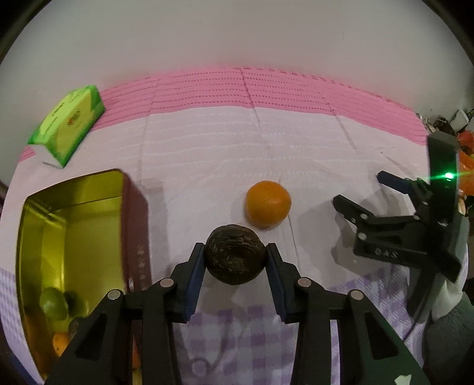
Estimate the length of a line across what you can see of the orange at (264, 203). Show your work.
True span ≈ 4.0 cm
Endpoints: (249, 188), (282, 221)
Apparent span = √((282 - 249)² + (221 - 188)²) = 47 px
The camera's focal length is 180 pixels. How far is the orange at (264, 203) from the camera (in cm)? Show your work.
Distance from the camera = focal length · true span / apparent span = 180 · 4.0 / 47 = 15.3 cm
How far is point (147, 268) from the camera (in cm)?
13.4
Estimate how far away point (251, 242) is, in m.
0.11
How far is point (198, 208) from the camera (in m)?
0.17
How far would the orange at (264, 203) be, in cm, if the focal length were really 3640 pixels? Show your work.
Distance from the camera = focal length · true span / apparent span = 3640 · 4.0 / 47 = 309.8 cm
